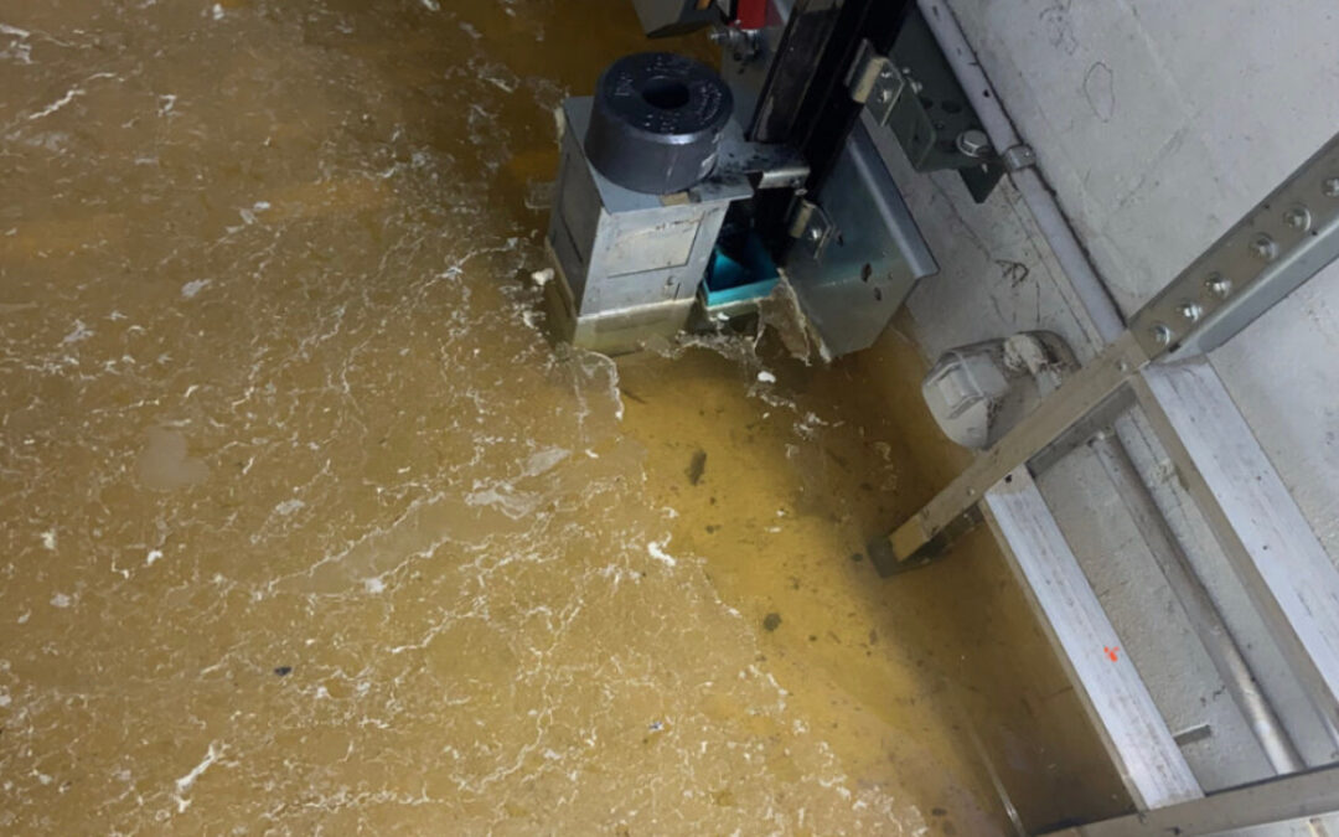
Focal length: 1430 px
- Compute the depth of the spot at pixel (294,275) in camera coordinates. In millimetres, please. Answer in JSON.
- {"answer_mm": 1555}
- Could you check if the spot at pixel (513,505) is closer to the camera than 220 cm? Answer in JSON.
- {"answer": true}
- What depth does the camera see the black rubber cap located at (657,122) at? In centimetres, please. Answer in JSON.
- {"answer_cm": 135.7}
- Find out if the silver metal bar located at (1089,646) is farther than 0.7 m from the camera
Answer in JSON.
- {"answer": true}
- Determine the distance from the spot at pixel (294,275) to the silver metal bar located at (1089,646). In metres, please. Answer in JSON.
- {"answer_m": 0.907}
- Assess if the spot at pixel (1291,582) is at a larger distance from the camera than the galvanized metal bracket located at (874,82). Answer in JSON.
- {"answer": false}
